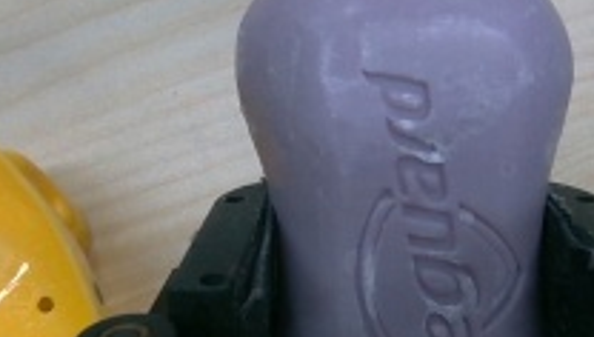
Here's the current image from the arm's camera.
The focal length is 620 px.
The point at column 378, row 329 is less than 6 inches from camera, true? (Y/N) Y
Range to the purple soap bar located at column 406, row 244? Around 3.1 inches.
How far from the camera would you say the point at column 335, row 95 is? Looks like 3.1 inches.
